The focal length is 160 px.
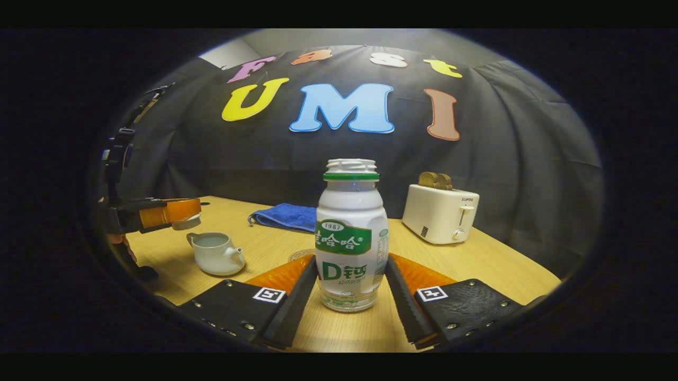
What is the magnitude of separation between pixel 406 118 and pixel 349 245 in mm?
525

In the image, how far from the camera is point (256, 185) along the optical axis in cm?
57.9

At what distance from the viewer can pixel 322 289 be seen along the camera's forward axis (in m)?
0.119

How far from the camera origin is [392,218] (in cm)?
52.9

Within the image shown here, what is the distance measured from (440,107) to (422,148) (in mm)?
229

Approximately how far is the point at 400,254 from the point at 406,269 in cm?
19.7

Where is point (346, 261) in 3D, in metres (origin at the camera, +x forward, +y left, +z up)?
(0.102, -0.005, -0.056)

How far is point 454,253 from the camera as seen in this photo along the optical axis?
0.843 ft

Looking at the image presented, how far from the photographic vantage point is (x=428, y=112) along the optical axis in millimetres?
429

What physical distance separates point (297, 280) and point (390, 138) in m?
0.508

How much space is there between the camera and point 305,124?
50.3 cm

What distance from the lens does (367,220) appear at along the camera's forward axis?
3.98 inches

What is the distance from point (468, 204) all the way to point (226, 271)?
0.479 metres

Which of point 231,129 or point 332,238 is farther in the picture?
point 231,129

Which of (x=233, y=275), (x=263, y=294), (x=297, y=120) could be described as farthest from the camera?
(x=297, y=120)

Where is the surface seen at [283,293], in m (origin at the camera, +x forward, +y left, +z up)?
(0.065, 0.031, -0.063)

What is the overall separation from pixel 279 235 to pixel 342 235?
0.915ft

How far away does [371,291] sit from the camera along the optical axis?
4.37 inches

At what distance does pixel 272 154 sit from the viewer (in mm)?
543

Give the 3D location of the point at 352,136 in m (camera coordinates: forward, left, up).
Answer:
(0.494, -0.043, 0.198)

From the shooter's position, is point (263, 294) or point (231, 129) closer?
point (263, 294)

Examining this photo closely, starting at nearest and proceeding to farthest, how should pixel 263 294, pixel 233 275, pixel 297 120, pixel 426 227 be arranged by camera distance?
pixel 263 294 → pixel 233 275 → pixel 426 227 → pixel 297 120
